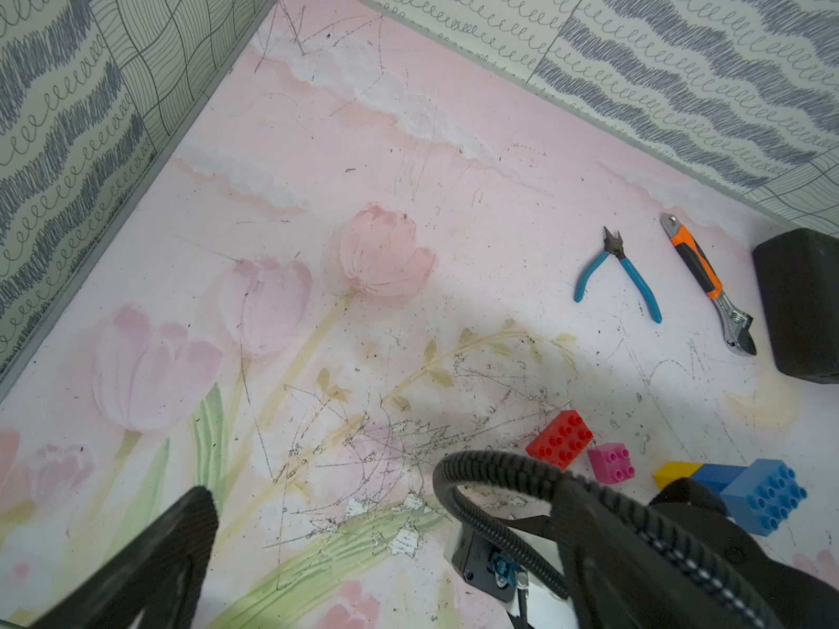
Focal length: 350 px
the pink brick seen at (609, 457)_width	4 cm
